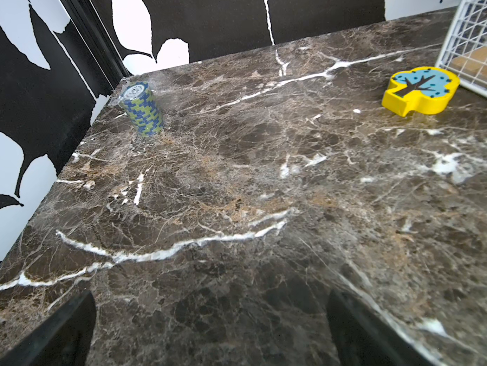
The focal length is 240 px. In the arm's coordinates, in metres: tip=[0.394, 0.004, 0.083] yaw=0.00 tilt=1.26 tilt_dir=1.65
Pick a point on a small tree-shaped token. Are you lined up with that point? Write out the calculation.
Small tree-shaped token: at (421, 89)
Spot straight below the gripper: (241, 341)
Offset right in the picture ~ 0.180 m
Offset up in the picture ~ 0.163 m
Picture right, in the arm's axes = (cos(yaw), sin(yaw)) = (cos(0.00), sin(0.00)) = (1.000, 0.000)
Picture up, in the arm's axes = (-sin(yaw), cos(yaw)) = (0.000, 1.000)
Move = offset right * picture right + offset up * picture up = 0.180 * (1.000, 0.000) + 0.163 * (0.000, 1.000) = (0.180, 0.163) m
Target = tip + move = (0.394, 0.004) + (0.180, 0.163) = (0.574, 0.167) m
Distance to move = sqrt(0.180**2 + 0.163**2) = 0.243 m
Lined up (within 0.02 m)? 0.243 >= 0.02, so no
